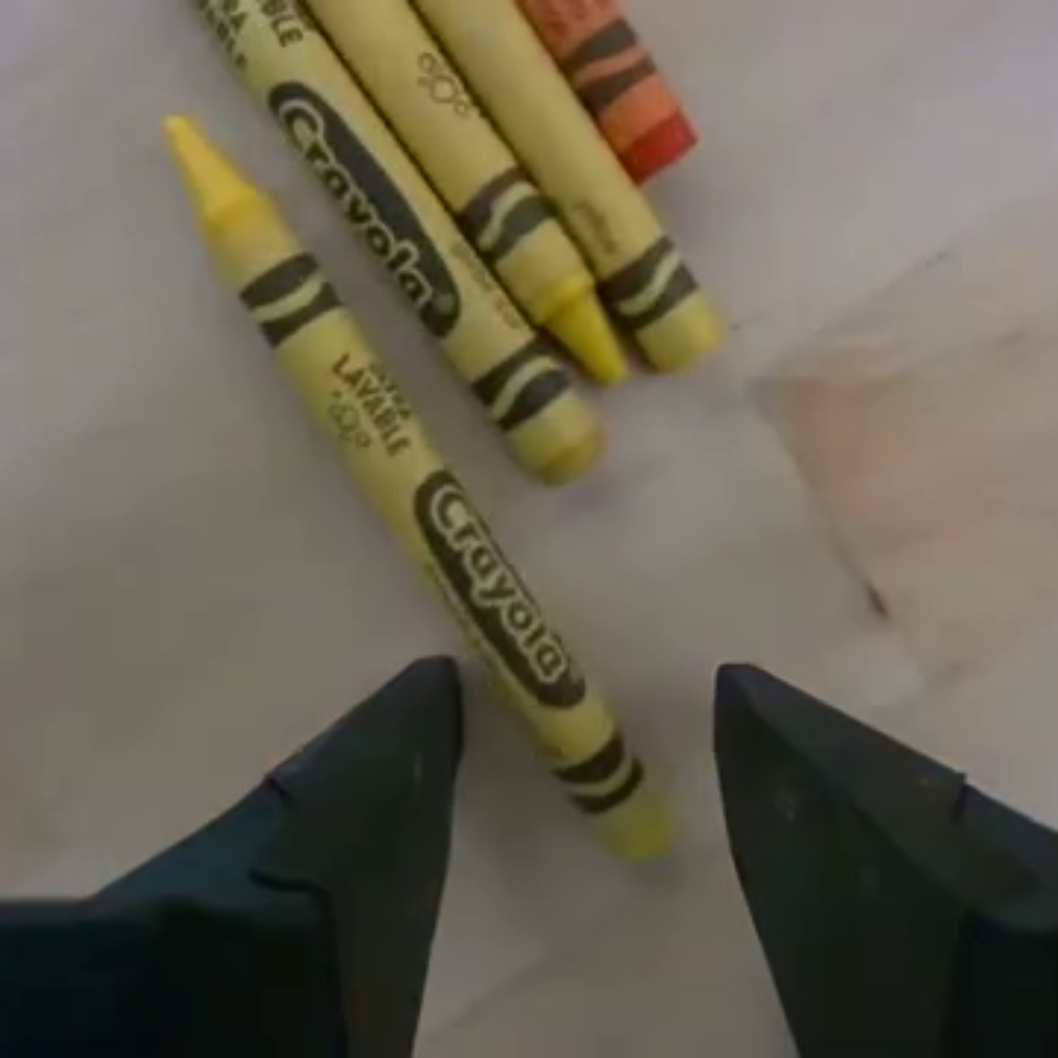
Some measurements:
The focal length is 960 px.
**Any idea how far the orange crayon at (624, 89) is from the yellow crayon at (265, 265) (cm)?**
Close to 4 centimeters.

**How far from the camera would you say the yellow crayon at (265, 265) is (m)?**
The depth is 0.09 meters.

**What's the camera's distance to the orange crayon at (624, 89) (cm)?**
9 centimeters.

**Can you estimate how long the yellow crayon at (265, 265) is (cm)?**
Looks like 9 centimeters.

